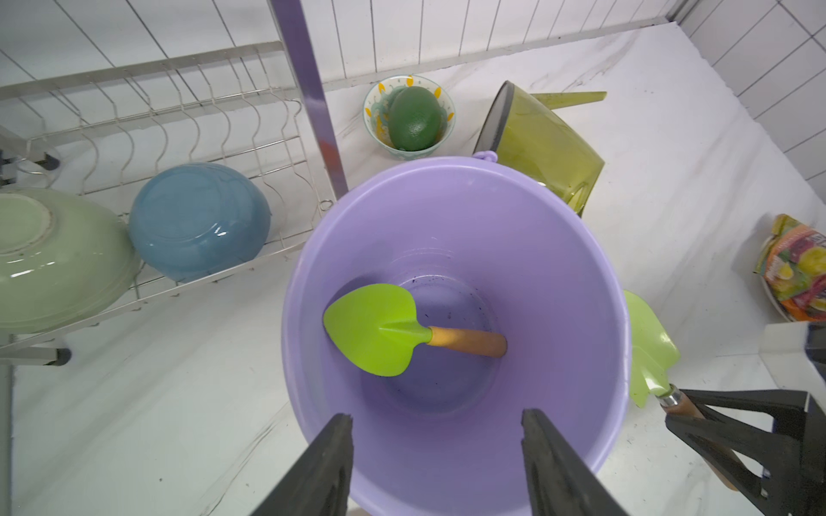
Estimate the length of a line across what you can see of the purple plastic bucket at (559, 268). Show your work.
Physical size ≈ 20.2 cm
Edges: (281, 333), (631, 333)
Size in the image = 631 - 281 = 350 px
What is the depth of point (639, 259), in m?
0.404
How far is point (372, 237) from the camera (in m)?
0.233
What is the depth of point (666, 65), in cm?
54.0
